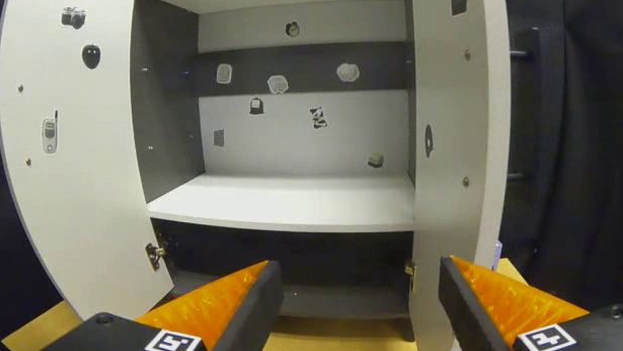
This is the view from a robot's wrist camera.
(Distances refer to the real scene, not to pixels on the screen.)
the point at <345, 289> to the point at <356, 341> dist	12.6 centimeters
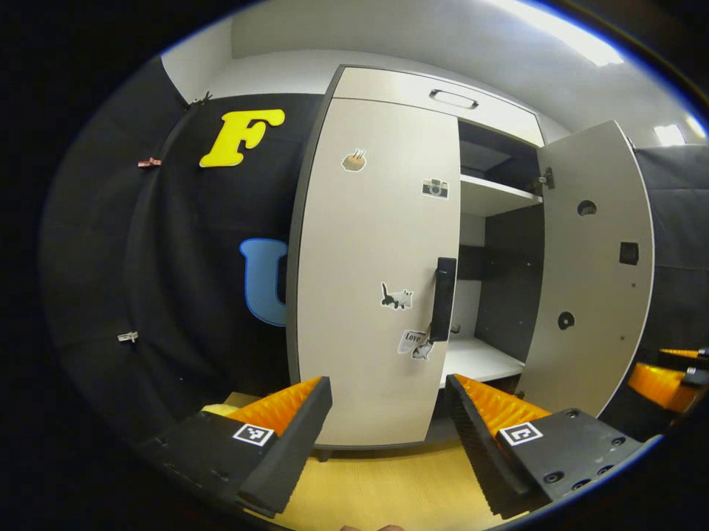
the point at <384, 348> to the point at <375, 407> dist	14.7 centimeters
